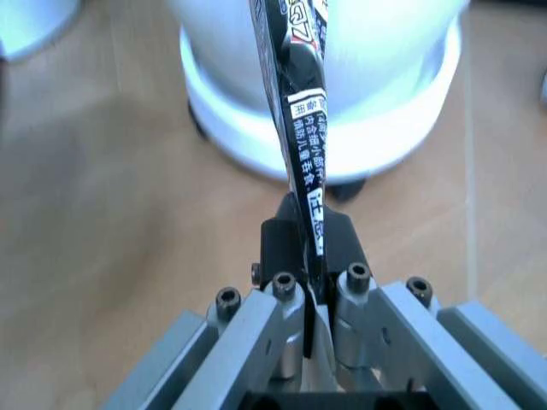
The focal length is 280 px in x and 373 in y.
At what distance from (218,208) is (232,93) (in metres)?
0.115

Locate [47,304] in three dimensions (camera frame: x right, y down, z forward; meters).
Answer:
(-0.263, 0.085, 0.322)

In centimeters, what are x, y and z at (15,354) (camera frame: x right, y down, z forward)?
(-27.9, 11.9, 29.9)

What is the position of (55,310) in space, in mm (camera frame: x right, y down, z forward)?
(-251, 89, 318)

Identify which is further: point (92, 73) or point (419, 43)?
point (92, 73)

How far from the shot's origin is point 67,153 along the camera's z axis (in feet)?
1.426

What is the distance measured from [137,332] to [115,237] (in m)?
0.107

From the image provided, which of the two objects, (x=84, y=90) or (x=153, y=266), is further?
(x=84, y=90)

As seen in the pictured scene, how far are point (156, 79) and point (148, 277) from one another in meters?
0.309

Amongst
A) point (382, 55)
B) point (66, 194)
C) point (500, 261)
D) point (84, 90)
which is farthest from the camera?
point (84, 90)

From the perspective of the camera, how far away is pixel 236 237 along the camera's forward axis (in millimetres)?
348

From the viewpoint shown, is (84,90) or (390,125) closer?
(390,125)

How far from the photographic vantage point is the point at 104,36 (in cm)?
59.3

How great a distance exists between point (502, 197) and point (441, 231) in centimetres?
9.7

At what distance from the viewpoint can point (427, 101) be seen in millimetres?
308

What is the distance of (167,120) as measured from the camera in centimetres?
45.3

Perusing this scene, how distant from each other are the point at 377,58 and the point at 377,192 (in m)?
0.151

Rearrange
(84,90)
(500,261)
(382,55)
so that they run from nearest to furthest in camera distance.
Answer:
(382,55) < (500,261) < (84,90)

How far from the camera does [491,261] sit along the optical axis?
0.315m

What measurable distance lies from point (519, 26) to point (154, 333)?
0.723m

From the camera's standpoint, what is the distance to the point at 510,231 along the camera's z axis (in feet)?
1.082

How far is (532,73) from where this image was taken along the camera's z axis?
0.451 meters

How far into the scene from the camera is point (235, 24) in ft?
0.795
